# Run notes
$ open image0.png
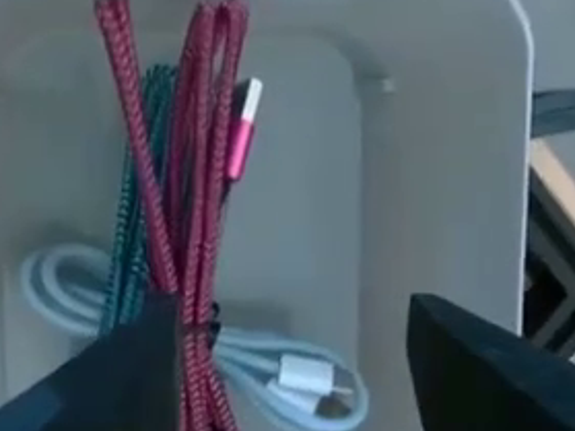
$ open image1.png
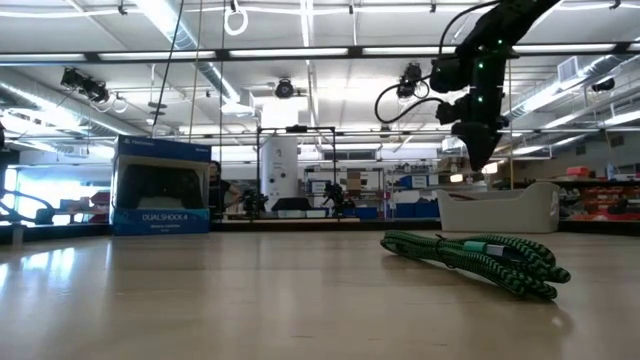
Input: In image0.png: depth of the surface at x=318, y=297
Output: 251 millimeters
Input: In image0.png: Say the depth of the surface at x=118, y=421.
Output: 66 millimeters
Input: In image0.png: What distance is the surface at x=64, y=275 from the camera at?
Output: 210 millimeters
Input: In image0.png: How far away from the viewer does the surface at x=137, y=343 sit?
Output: 83 millimeters
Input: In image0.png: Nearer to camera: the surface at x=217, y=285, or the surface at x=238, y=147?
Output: the surface at x=238, y=147
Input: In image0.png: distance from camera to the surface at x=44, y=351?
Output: 217 millimeters
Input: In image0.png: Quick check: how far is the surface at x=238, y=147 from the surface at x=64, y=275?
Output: 74 millimeters
